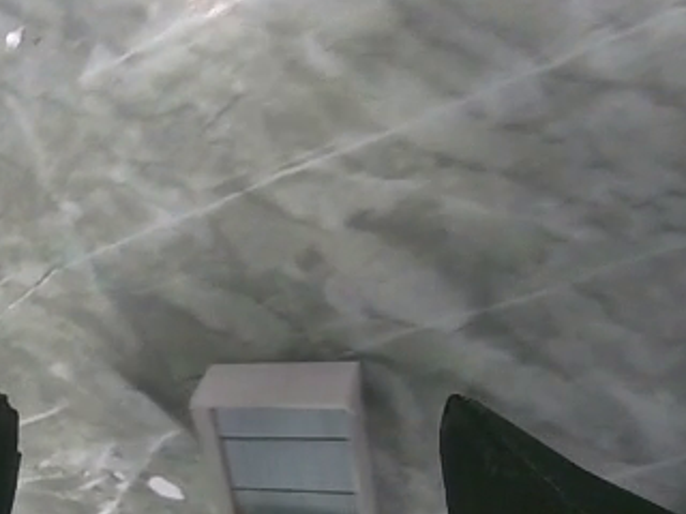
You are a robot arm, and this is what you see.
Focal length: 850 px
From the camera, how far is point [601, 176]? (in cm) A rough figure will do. About 14 centimetres.
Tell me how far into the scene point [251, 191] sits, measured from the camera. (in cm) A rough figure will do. Point [251, 191] sits about 15 centimetres away.
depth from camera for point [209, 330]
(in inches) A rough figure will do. Looks like 6 inches.
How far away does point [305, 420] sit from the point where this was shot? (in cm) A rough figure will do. It's 15 centimetres away.
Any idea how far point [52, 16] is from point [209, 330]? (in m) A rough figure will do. 0.06 metres
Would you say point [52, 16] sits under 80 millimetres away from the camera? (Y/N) N.
